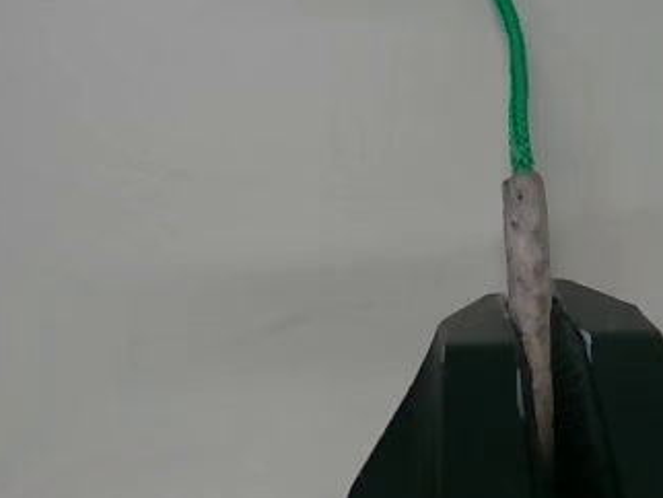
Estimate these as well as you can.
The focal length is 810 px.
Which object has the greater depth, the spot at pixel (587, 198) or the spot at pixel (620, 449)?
the spot at pixel (587, 198)
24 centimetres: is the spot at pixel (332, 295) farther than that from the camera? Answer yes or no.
no
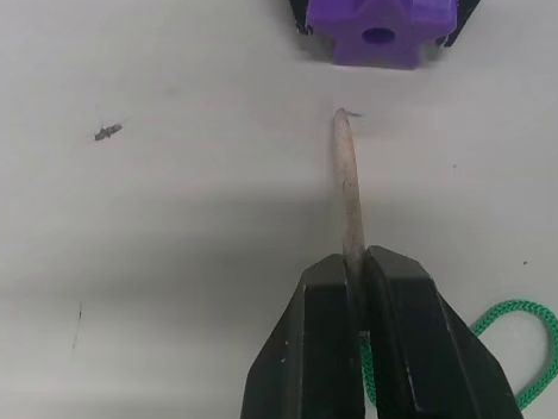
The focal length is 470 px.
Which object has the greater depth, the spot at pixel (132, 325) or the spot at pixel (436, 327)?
the spot at pixel (132, 325)
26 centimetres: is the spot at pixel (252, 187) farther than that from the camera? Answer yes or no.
no
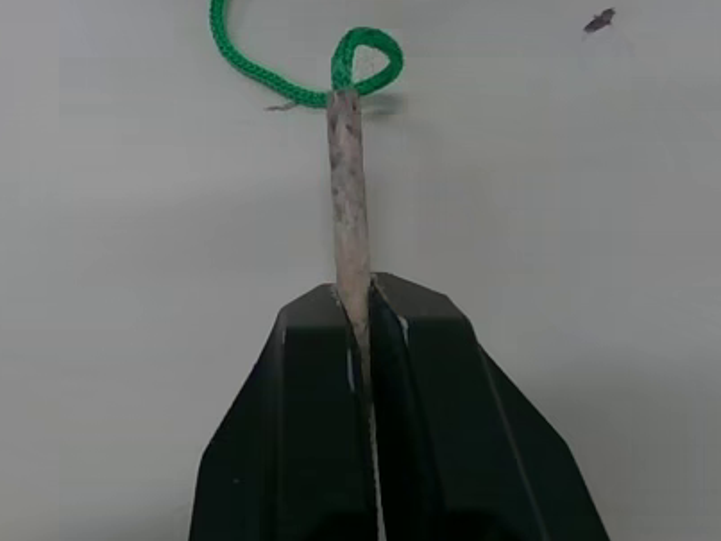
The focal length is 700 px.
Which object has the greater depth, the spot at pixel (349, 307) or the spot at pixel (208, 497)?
the spot at pixel (349, 307)
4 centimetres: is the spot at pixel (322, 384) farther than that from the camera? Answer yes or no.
yes
